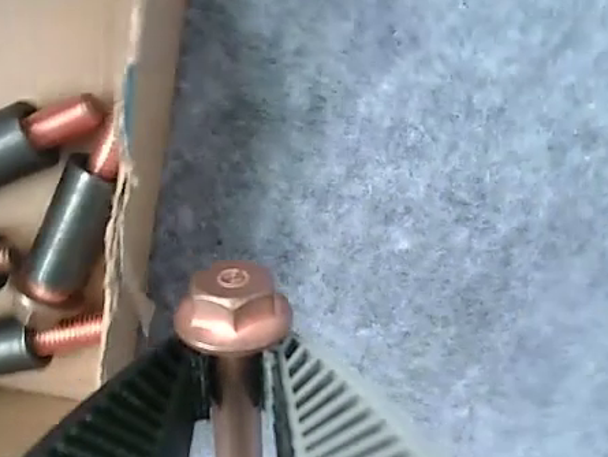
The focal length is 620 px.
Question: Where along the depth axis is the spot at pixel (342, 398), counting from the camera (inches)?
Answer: 3.9 inches

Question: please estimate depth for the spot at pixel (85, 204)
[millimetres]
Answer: 156 millimetres

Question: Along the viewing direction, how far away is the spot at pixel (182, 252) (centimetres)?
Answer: 17.7 centimetres

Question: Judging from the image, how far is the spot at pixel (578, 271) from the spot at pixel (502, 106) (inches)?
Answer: 2.0 inches

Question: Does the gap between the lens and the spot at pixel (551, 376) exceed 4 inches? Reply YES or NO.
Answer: YES

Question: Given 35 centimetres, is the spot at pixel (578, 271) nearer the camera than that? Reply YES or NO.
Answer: YES

